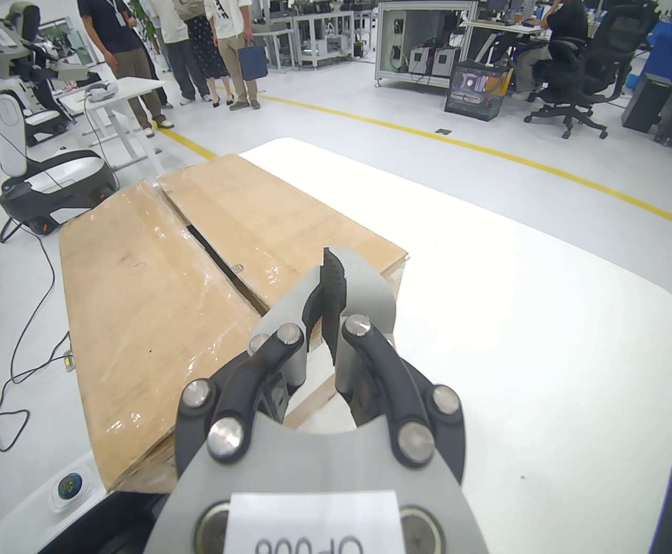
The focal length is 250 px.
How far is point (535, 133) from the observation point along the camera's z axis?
2025 mm

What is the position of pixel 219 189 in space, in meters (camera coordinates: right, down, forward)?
(-0.127, -0.096, 0.299)

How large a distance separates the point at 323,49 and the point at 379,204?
486.3cm

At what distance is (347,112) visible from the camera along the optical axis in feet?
8.553

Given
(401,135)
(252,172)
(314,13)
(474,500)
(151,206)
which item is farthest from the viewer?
(314,13)

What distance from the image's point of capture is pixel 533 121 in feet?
7.188

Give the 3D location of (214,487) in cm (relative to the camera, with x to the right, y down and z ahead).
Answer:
(-2.4, 4.7, 5.3)

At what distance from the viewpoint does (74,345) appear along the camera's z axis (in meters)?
0.177

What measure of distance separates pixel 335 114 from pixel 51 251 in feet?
8.513

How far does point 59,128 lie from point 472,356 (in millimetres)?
5074

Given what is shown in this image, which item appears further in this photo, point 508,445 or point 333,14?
point 333,14

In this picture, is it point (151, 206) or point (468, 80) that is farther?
point (468, 80)

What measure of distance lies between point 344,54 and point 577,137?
381.4cm

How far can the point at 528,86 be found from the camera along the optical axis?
2493 millimetres

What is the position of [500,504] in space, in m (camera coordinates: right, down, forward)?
(0.163, 0.218, 0.213)

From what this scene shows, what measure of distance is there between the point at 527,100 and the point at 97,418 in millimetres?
3892

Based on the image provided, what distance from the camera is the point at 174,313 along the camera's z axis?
0.184 meters

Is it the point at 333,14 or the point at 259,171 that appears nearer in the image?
the point at 259,171

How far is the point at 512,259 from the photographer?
15.63 inches

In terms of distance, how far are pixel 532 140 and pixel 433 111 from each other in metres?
0.960

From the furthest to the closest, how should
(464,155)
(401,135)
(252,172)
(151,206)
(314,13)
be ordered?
(314,13) > (401,135) > (464,155) > (252,172) > (151,206)

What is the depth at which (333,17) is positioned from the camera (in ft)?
12.483

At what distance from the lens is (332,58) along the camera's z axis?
417.2 cm
